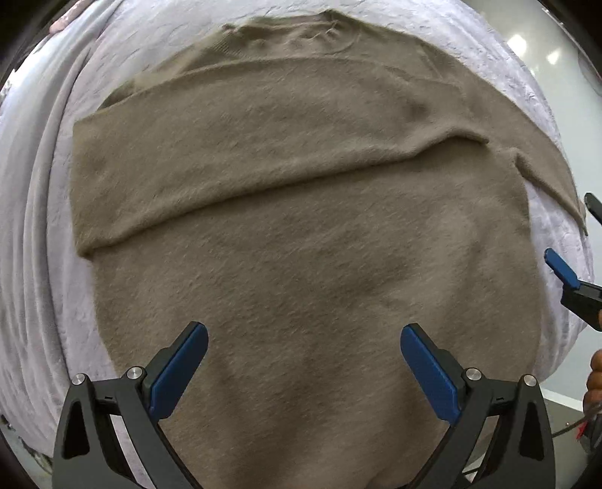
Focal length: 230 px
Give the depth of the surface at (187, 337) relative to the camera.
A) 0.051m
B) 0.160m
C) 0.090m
C
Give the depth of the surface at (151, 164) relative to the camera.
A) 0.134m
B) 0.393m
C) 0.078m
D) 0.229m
A
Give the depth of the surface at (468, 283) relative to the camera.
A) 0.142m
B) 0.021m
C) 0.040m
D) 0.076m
A
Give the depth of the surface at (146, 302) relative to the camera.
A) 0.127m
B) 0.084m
A
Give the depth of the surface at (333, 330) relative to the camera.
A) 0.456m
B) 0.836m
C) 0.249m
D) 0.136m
D
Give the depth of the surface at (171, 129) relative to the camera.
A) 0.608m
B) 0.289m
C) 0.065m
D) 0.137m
D
